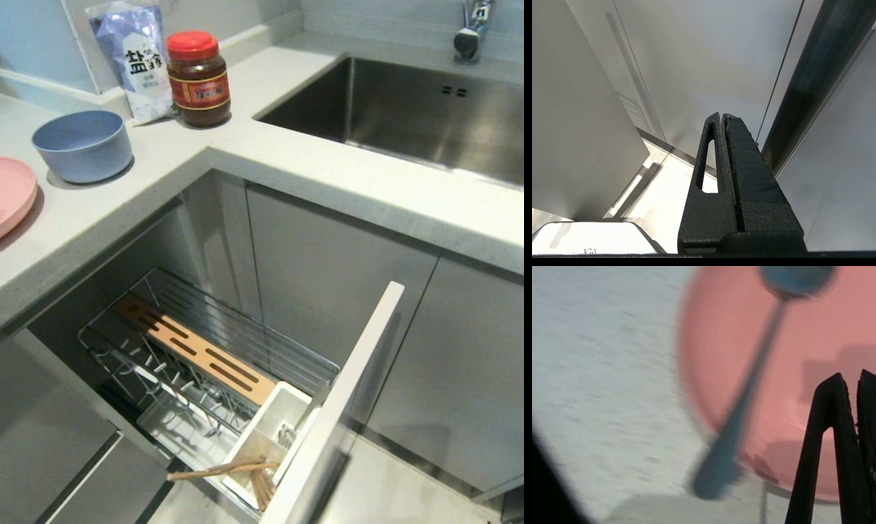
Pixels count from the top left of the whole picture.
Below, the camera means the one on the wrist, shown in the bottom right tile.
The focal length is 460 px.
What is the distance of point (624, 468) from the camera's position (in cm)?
28.5

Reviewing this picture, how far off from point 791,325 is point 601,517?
16.0 cm

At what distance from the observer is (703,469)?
277mm

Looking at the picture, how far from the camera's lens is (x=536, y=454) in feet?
0.963

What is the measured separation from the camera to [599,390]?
30.5 centimetres

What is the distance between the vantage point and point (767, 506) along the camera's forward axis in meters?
0.264

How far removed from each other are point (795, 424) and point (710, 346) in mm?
73

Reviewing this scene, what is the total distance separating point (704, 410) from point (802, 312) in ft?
0.296

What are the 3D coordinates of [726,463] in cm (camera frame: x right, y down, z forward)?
(1.3, 4.0, 27.5)

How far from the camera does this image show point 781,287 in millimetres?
293

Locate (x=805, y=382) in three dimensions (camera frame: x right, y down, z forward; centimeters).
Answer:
(6.1, -0.8, 27.7)

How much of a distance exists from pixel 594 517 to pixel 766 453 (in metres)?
0.104

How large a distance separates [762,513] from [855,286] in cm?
15.6

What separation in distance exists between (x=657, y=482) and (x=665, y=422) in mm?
37

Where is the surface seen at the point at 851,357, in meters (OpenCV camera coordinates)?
(0.090, -0.024, 0.276)

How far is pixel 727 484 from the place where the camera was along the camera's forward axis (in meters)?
0.271

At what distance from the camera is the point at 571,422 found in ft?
0.986

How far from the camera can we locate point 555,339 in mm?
322
